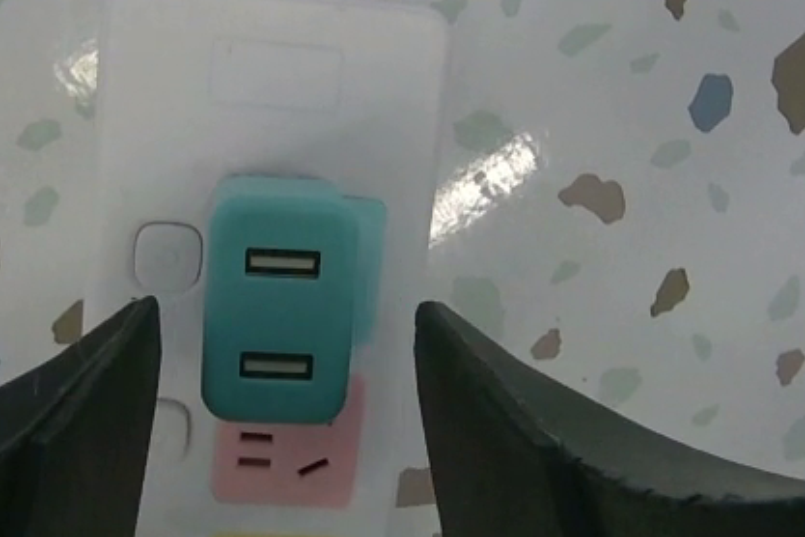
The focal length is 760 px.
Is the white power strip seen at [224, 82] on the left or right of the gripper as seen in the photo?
Left.
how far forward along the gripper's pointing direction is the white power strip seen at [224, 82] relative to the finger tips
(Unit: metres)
About 0.049 m.
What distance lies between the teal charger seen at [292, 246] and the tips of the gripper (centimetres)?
About 2.7 cm.
